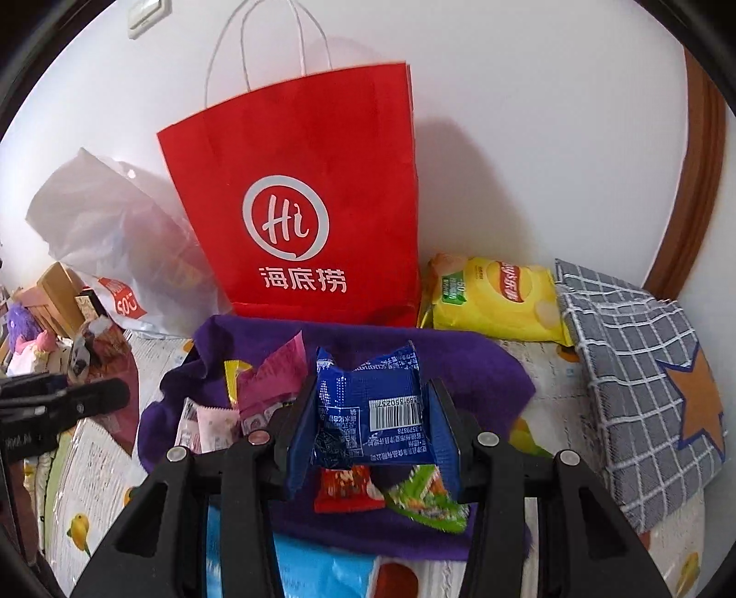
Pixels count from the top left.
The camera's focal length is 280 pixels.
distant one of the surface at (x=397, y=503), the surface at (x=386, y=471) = The surface at (x=386, y=471).
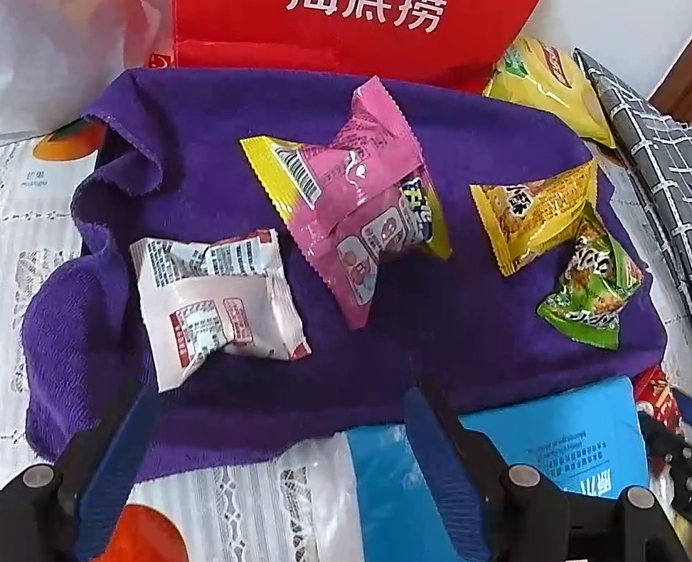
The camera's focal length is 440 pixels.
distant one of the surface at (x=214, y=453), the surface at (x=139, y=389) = The surface at (x=214, y=453).
